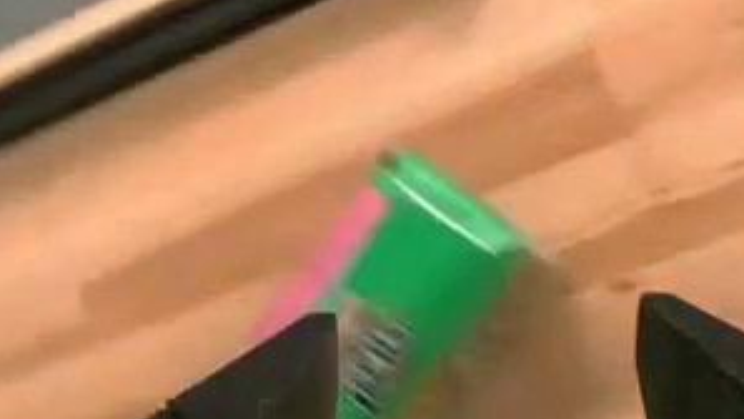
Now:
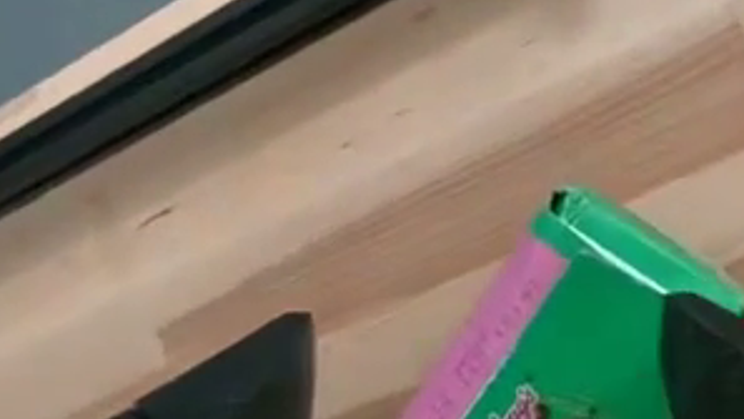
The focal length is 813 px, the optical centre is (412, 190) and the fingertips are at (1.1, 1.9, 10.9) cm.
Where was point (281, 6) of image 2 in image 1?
[207, 8]
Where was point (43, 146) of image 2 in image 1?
out of view
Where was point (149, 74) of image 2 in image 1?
[91, 54]
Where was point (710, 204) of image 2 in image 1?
[554, 196]
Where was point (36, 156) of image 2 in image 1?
out of view
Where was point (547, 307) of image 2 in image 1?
[375, 240]
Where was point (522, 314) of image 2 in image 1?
[357, 245]
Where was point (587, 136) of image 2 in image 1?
[462, 133]
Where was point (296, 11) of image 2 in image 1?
[220, 13]
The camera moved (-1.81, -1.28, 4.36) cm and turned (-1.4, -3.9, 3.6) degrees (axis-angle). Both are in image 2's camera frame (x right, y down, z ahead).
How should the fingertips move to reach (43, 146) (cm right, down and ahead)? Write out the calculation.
Same point in image 1: out of view, so can't triangulate
Depth by eye ≈ 31.0 cm
Right of the camera = (x - centre x) · depth / focal length = (43 - 412) · 31.0 / 813 = -14.1 cm
Down from the camera = (y - centre y) · depth / focal length = (146 - 190) · 31.0 / 813 = -1.7 cm
Offset = (right, down, depth) - fingertips = (-14.1, -1.7, 31.0) - (1.1, 1.9, 10.9) = (-15.2, -3.6, 20.1) cm
Would the fingertips close on that exact spot? no
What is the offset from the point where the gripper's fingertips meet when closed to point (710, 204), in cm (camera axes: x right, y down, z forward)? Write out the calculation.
Same point in image 1: (554, 196)
Lens distortion: small
Corrected for the turn = (554, 196) rotated by (1.4, 3.9, -3.6) degrees = (611, 165)
Disparity in x = 611 - 710 = -99 px
Pixels from centre = 611 - 412 = 199 px
Depth = (focal length · move right - pixels from centre · move ahead) / disparity = (813 · (-1.81) - 199 · 4.36) / (-99) = (-1471.53 - 867.64) / (-99) = -2339.17 / (-99) = 23.6 cm
Right of the camera = (x - centre x) · depth / focal length = (710 - 412) · 23.6 / 813 = 8.7 cm
Down from the camera = (y - centre y) · depth / focal length = (204 - 190) · 23.6 / 813 = 0.4 cm
Offset = (right, down, depth) - fingertips = (8.7, 0.4, 23.6) - (1.1, 1.9, 10.9) = (7.6, -1.5, 12.7) cm
Would the fingertips close on that exact spot? no
